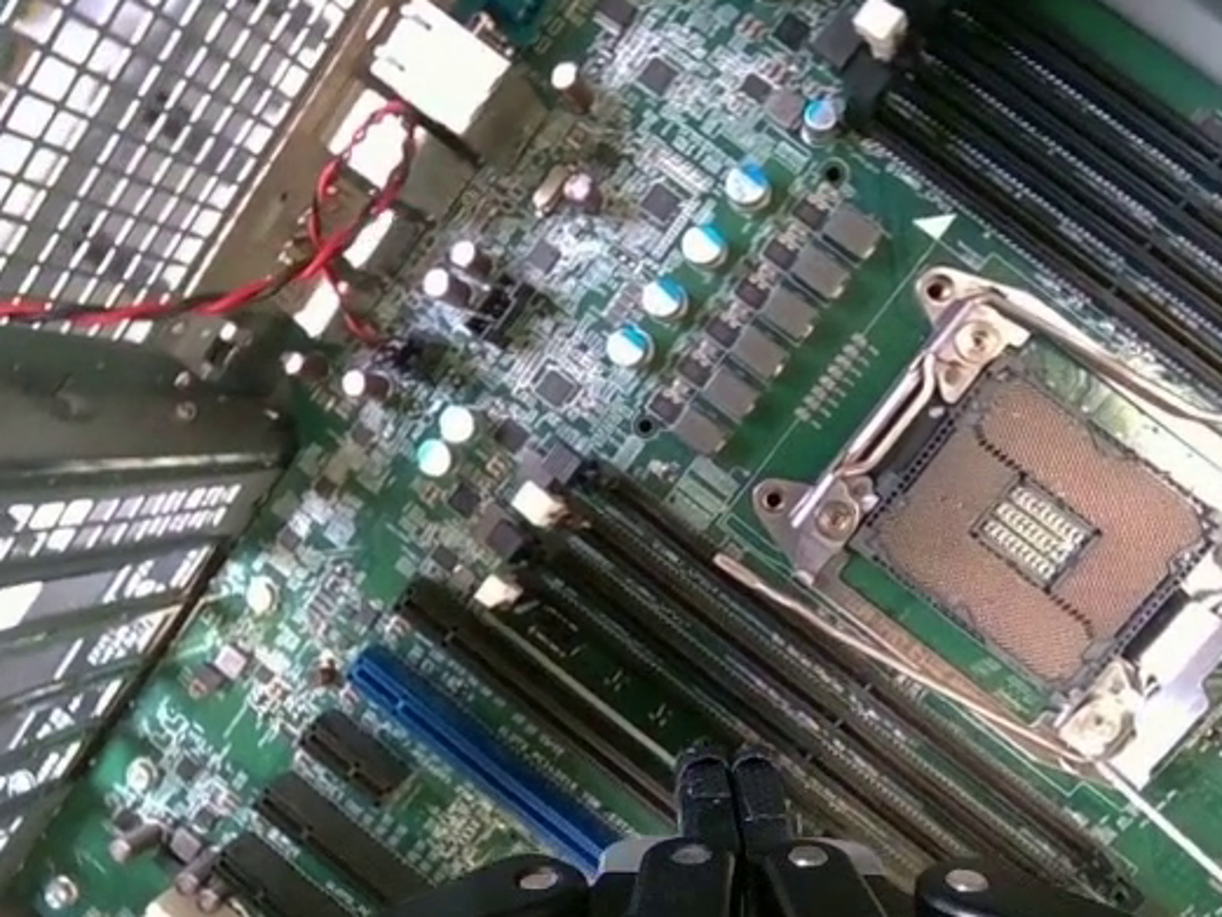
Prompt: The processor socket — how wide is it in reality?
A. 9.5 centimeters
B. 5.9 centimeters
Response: B.

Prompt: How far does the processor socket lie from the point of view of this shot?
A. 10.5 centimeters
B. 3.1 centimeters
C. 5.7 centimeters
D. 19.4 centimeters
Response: D.

